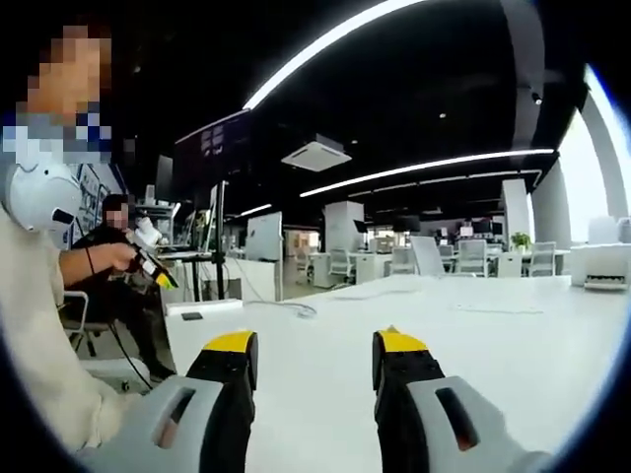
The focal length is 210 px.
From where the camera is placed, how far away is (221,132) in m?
0.91

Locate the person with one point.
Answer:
(34, 336)

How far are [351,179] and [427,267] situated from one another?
342.3 cm

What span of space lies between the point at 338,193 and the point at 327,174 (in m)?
0.62

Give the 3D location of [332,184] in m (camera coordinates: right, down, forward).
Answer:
(0.407, -1.247, 4.571)

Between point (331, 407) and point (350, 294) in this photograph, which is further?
point (350, 294)

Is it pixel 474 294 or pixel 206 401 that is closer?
pixel 206 401

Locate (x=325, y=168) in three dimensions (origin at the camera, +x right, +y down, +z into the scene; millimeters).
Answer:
(222, -1430, 3958)

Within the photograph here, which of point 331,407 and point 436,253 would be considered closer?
point 331,407

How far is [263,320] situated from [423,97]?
2.97m

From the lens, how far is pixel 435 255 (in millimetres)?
1506

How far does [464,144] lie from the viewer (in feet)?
9.21

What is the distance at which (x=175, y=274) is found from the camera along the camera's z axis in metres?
1.50

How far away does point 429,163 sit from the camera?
339.4 cm

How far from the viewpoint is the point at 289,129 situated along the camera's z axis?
9.726 feet

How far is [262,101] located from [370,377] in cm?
259.4

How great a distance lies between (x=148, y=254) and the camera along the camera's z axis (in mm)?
434

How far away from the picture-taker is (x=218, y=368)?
0.221 feet
